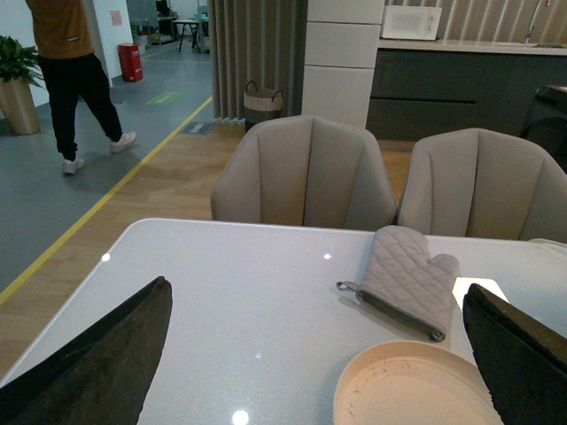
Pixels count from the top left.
deeper object, pixel <245, 376> vs pixel <272, 264>: Pixel <272, 264>
depth reading for the plate at <399, 390>: 440 millimeters
camera range to pixel <472, 390>: 437 millimeters
depth reading for pixel <114, 283>: 613 millimeters
depth at pixel <308, 215>: 947 millimeters
farther from viewpoint pixel <403, 294> vs pixel <138, 249>: Pixel <138, 249>
Distance (the plate at <399, 390>, pixel <308, 215>): 558 millimeters
